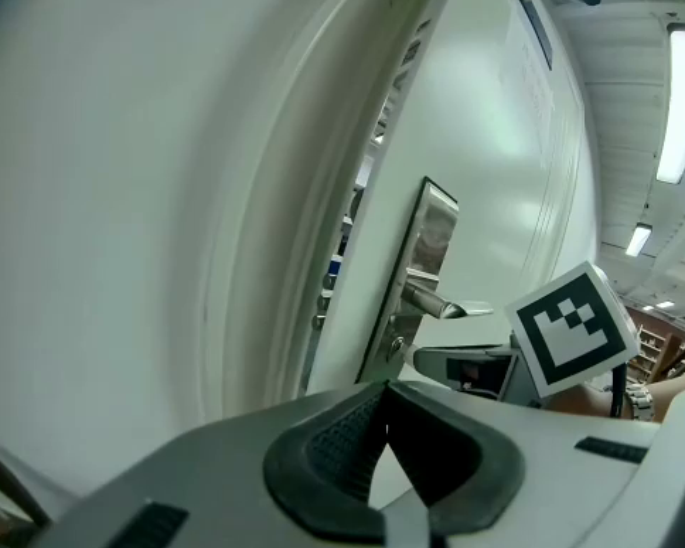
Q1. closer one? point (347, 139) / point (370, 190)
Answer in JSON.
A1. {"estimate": "point (370, 190)"}

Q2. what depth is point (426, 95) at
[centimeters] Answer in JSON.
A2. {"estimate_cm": 17.2}

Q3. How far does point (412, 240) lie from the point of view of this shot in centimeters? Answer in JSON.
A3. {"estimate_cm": 21.1}

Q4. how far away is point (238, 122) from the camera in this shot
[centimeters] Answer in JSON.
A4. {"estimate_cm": 17.1}

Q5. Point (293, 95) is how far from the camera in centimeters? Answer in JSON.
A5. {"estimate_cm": 17.5}

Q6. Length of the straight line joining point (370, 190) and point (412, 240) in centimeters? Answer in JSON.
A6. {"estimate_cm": 6.8}

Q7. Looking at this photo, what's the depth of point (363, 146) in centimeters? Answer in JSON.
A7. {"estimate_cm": 20.2}

